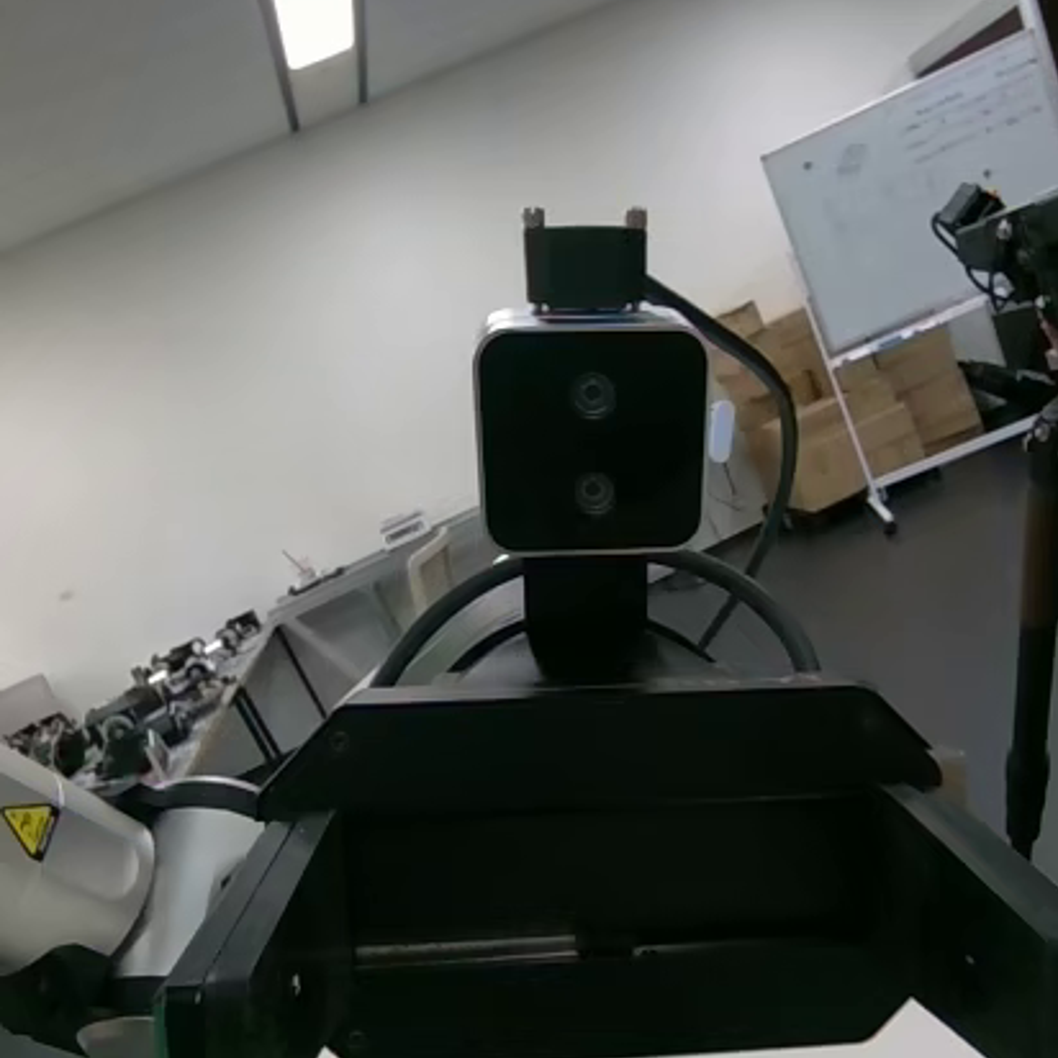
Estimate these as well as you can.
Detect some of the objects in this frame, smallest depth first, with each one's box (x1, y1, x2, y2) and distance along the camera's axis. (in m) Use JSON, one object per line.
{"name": "brown cardboard box", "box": [837, 357, 883, 388], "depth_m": 4.609}
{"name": "brown cardboard box", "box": [840, 372, 899, 421], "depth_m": 4.632}
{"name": "brown cardboard box", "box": [765, 308, 817, 349], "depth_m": 4.639}
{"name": "brown cardboard box", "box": [750, 401, 865, 514], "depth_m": 4.670}
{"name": "brown cardboard box", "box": [858, 403, 924, 475], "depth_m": 4.675}
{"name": "brown cardboard box", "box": [876, 329, 955, 388], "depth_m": 4.704}
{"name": "brown cardboard box", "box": [899, 367, 981, 447], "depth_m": 4.752}
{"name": "brown cardboard box", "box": [737, 393, 778, 437], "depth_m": 4.911}

